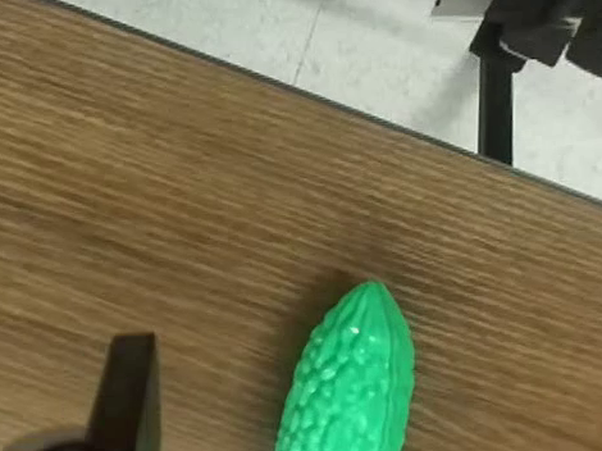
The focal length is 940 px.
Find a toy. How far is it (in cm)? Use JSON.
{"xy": [346, 415], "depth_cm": 32.6}
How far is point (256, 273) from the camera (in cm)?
34.4
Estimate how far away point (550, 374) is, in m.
0.358
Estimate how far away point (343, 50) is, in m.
1.030
